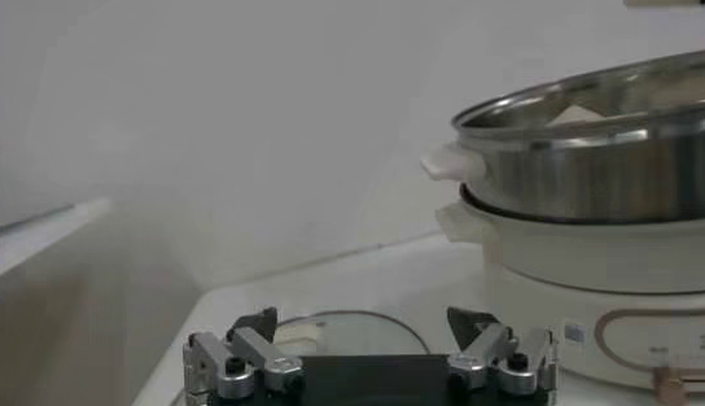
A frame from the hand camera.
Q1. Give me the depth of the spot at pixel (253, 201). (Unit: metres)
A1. 0.710 metres

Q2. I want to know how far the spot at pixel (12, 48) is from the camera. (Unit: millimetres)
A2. 634 millimetres

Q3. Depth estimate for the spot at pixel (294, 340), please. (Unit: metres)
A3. 0.408 metres

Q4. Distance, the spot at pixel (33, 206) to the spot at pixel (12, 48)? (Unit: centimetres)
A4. 25.0 centimetres

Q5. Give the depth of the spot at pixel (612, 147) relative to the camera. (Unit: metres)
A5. 0.270 metres

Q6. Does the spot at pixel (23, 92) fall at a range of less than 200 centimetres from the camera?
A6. yes

